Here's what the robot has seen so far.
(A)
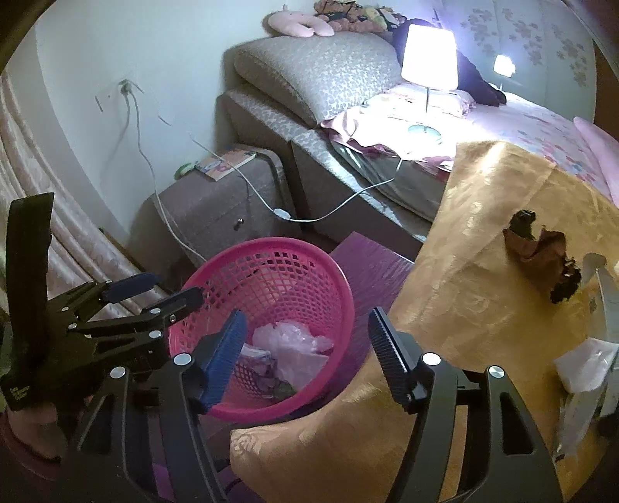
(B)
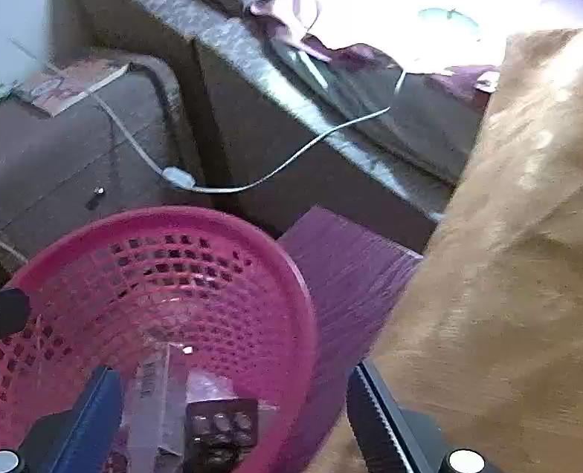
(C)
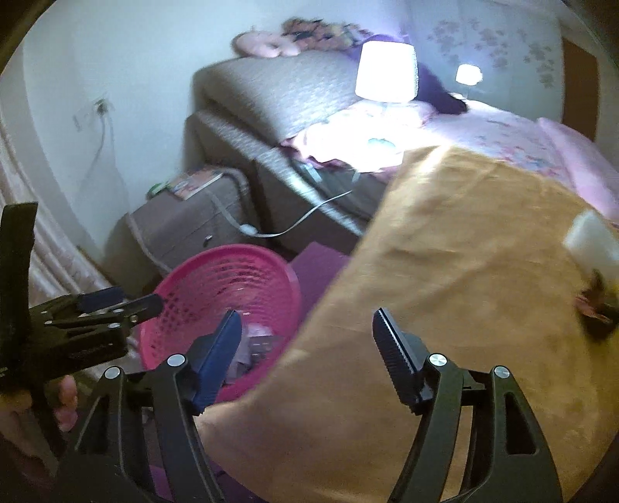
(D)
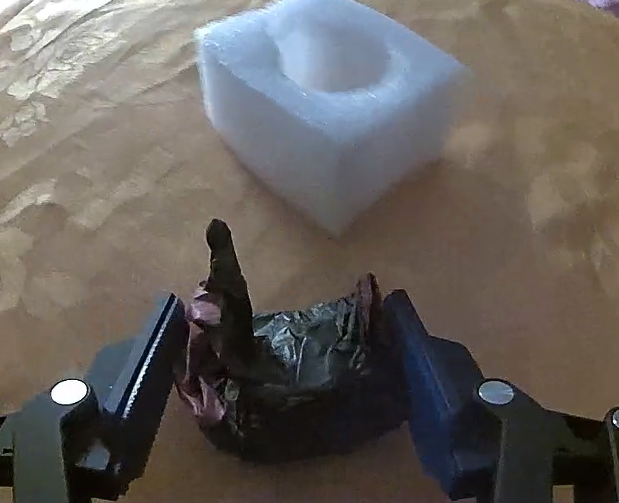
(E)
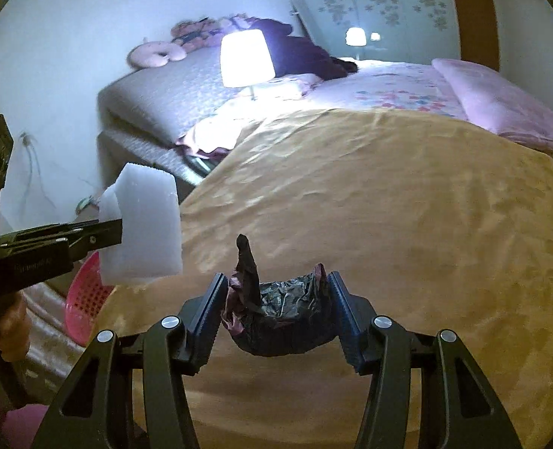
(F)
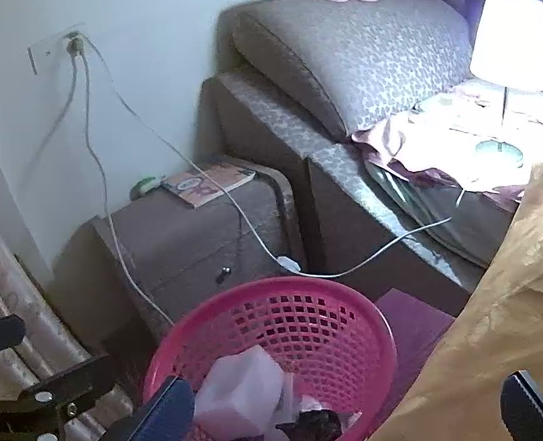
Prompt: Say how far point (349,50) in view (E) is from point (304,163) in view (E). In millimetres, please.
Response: ~3477 millimetres

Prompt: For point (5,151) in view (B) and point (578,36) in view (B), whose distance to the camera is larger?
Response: Point (5,151) in view (B)

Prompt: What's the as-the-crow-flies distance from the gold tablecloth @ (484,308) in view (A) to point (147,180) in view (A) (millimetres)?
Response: ~1093 millimetres

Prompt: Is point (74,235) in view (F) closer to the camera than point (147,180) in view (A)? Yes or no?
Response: No

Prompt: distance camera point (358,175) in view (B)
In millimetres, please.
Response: ~706 millimetres

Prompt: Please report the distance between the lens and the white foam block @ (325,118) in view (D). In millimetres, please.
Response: ~124 millimetres

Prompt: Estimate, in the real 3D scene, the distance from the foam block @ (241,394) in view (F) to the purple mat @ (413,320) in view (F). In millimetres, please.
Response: ~314 millimetres

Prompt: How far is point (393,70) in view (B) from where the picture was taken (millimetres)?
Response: ~646 millimetres

